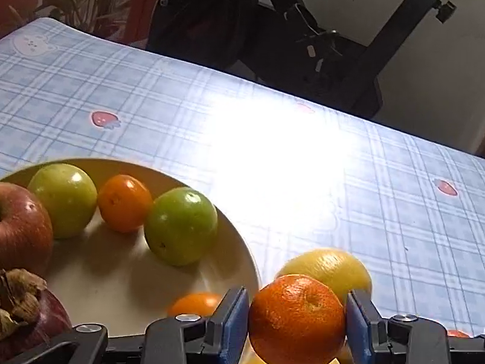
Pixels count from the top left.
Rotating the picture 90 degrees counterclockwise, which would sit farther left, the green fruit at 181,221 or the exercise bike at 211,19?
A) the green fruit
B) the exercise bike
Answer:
B) the exercise bike
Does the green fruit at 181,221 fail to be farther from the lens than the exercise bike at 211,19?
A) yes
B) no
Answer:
A) yes
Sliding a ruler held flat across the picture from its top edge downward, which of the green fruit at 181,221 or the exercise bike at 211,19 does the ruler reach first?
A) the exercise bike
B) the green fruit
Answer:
A) the exercise bike
